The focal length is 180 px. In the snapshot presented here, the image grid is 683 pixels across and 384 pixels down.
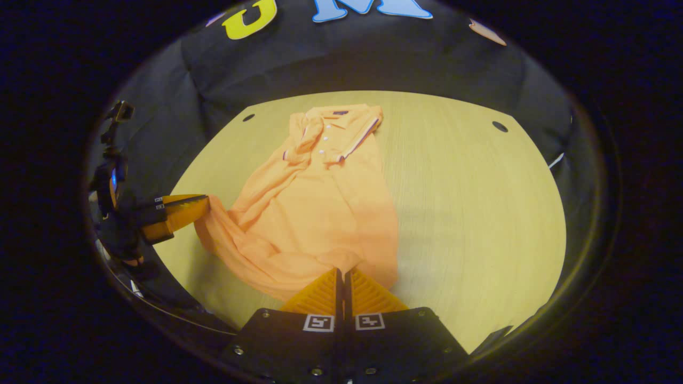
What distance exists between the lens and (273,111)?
49.2cm

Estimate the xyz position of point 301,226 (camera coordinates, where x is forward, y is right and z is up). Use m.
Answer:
(0.215, -0.053, -0.044)

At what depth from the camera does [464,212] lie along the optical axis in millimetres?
188

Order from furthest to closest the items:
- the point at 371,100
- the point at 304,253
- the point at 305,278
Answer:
the point at 371,100 → the point at 304,253 → the point at 305,278

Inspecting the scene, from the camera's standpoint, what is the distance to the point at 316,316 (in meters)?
0.065

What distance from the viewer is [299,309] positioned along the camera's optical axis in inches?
2.99

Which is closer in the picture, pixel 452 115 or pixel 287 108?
pixel 452 115

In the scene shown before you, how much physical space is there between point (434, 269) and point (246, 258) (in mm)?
227

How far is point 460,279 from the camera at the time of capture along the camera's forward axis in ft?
0.465

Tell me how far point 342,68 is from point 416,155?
440 mm

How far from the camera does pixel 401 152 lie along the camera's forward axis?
0.886ft

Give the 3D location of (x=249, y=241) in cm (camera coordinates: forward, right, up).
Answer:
(19.1, -12.0, -6.6)

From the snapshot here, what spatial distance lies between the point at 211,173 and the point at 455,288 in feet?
1.785

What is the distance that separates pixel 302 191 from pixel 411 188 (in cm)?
15.8

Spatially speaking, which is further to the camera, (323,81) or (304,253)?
(323,81)

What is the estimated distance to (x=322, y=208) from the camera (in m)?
0.227

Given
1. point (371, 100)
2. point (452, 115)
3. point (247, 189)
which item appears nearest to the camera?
point (247, 189)

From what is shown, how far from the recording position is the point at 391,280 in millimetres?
159

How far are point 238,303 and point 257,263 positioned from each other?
0.088 m

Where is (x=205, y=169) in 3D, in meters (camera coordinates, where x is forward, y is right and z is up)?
(0.363, -0.387, 0.085)

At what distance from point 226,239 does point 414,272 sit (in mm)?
237

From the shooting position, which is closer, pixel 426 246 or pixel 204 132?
pixel 426 246

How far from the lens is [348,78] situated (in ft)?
1.451
